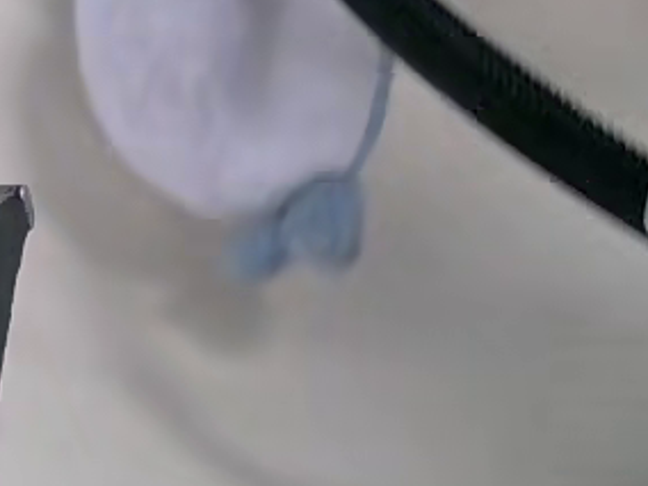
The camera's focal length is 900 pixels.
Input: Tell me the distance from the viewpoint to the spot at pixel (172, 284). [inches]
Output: 7.6
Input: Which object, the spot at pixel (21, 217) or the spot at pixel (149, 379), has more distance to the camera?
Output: spot at pixel (149, 379)
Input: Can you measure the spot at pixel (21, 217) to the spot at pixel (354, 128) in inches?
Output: 3.5
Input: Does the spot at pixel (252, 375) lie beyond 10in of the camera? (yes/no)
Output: no
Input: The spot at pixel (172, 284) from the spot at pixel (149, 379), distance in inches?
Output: 0.8
